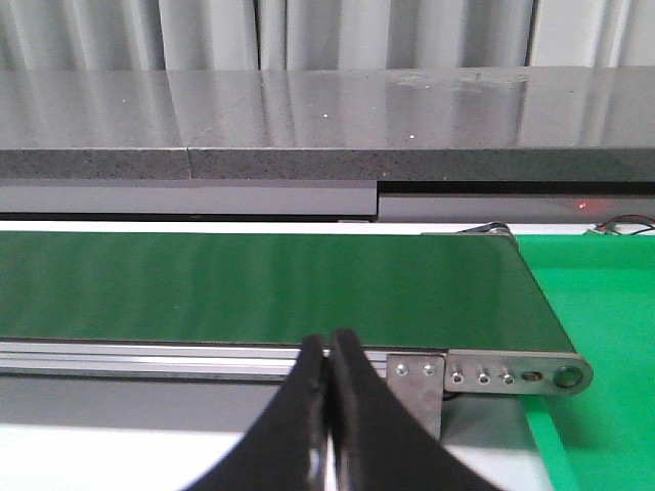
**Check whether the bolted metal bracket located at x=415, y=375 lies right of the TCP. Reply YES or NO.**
YES

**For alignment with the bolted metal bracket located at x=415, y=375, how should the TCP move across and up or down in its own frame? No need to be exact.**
0.05 m right; 0.11 m down

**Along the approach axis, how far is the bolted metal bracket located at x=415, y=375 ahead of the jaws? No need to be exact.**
0.15 m

